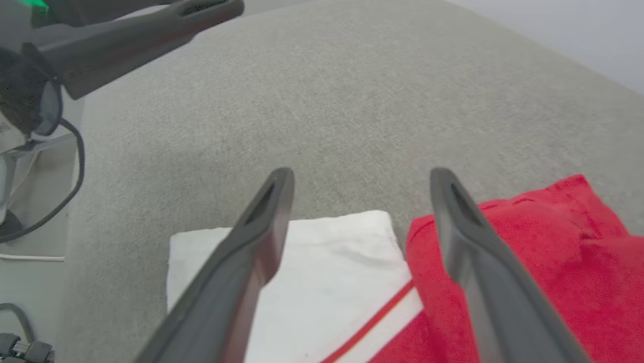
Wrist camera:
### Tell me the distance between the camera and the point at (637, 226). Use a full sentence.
The point at (637, 226) lies at roughly 18.7 cm from the camera.

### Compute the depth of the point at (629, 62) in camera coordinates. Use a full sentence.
The point at (629, 62) sits 41.2 cm from the camera.

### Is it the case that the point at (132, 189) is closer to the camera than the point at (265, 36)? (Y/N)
Y.

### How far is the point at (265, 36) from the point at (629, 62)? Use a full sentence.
The point at (265, 36) and the point at (629, 62) sit about 48.5 cm from each other.

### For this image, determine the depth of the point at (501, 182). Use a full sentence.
The point at (501, 182) lies at roughly 22.2 cm from the camera.

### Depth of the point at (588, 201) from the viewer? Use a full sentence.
From the lens, the point at (588, 201) is about 19.4 cm away.

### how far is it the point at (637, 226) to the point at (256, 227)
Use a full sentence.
The distance separating the point at (637, 226) and the point at (256, 227) is roughly 22.8 cm.

